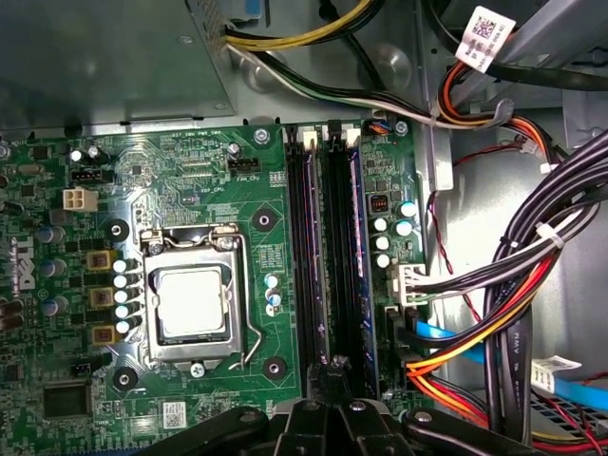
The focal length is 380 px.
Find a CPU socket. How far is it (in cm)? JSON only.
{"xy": [195, 265], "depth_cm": 18.6}
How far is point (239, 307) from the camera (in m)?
0.188
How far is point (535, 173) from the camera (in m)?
0.216
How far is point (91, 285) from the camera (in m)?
0.188
